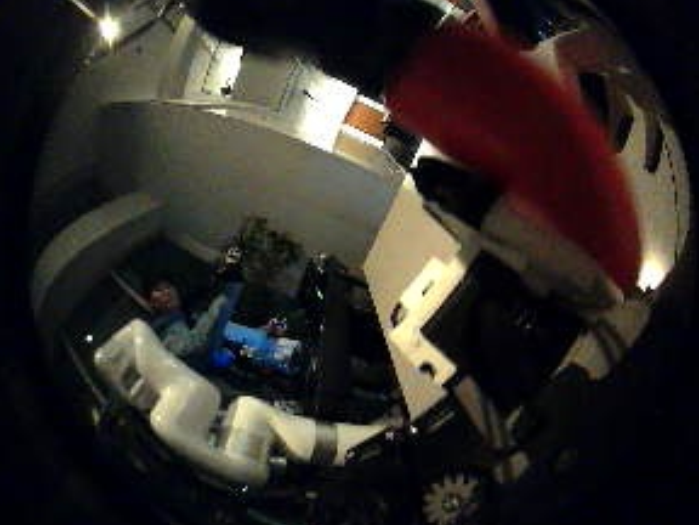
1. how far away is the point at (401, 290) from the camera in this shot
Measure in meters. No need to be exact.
0.4 meters
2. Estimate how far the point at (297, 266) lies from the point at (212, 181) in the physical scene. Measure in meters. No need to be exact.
1.4 meters
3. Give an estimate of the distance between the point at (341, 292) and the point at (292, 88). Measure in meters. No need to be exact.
4.4 meters
